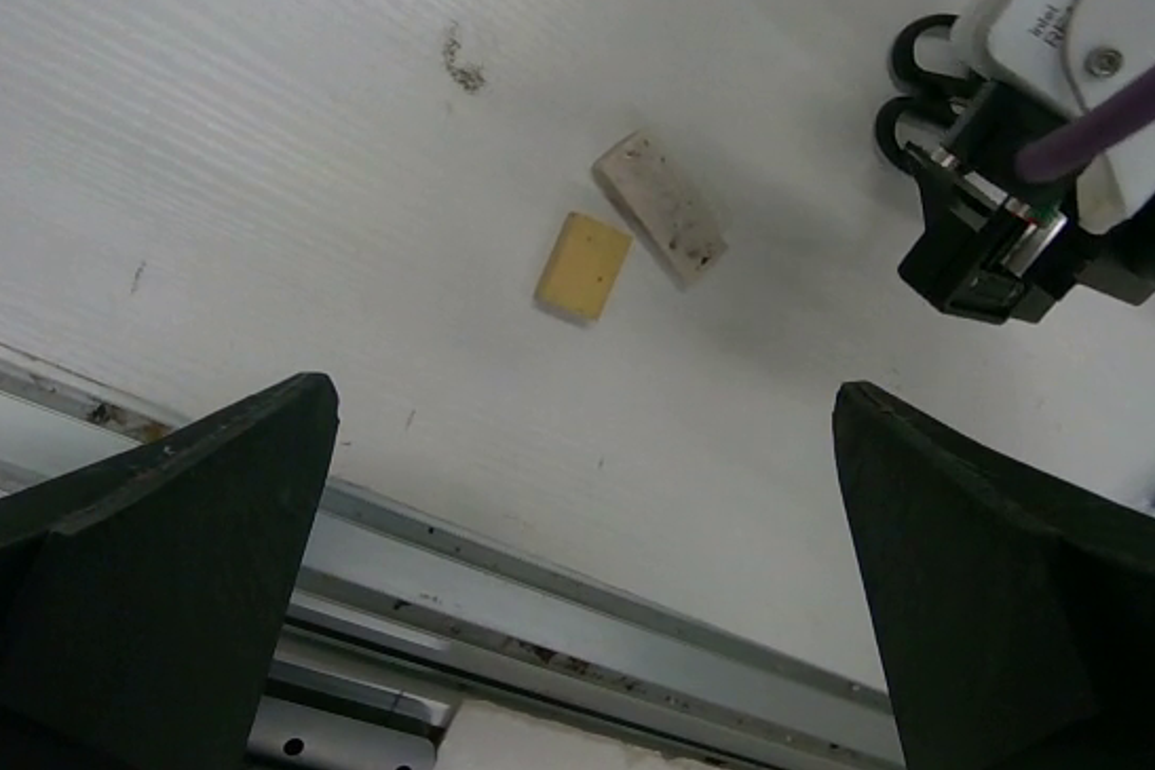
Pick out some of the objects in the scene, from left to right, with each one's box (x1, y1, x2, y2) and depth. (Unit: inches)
- beige wooden block: [534, 213, 631, 321]; 11.1 in
- beige wooden block: [593, 131, 726, 285]; 11.2 in

